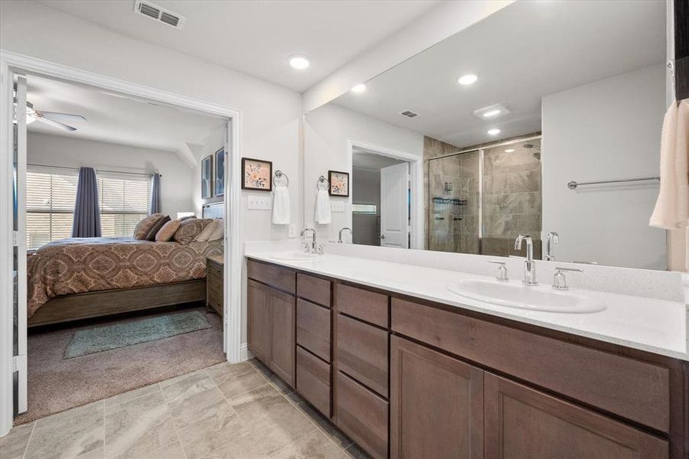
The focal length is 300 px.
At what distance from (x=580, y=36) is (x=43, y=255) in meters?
4.46

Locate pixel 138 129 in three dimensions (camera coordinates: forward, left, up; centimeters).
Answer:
(491, 342, 165)

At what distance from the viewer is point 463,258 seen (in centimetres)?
165

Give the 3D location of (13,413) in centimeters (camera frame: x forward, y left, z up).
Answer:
(169, 189, -105)

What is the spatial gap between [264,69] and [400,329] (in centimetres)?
227

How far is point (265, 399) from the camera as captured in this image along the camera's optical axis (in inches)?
75.1

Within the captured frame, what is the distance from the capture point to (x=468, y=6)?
1.57 m

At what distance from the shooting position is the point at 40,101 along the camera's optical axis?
3.71m

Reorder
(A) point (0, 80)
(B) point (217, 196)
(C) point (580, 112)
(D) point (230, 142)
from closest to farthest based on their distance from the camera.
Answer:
(C) point (580, 112) → (A) point (0, 80) → (D) point (230, 142) → (B) point (217, 196)

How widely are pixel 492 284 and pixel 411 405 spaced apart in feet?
2.01

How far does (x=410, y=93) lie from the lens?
1.98 meters

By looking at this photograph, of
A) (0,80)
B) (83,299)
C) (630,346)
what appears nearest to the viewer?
(630,346)

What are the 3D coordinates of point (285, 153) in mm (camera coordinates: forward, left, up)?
(2701, 536, 693)

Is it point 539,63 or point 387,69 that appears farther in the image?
point 387,69

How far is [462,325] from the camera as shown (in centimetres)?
100

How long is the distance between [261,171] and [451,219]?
1619mm

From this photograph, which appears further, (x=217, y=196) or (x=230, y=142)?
(x=217, y=196)

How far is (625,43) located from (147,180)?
727 cm

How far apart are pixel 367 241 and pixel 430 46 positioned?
1332 mm

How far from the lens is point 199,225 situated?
12.8 feet

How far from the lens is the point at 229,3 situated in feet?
5.61

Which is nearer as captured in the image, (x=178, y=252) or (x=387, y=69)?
(x=387, y=69)

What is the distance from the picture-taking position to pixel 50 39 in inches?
68.4
